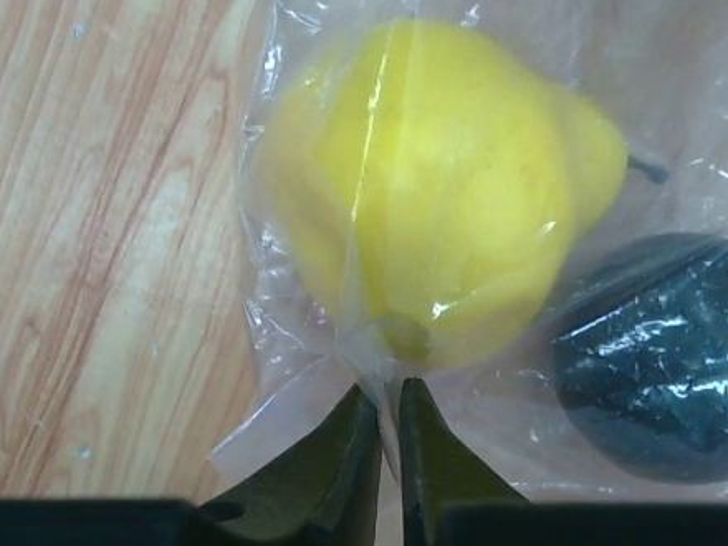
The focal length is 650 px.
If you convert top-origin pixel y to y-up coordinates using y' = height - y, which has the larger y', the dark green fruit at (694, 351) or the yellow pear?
the yellow pear

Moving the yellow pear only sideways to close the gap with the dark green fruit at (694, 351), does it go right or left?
right

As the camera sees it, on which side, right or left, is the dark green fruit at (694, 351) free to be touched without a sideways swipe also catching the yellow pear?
right

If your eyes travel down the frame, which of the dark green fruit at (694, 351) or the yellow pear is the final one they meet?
the dark green fruit

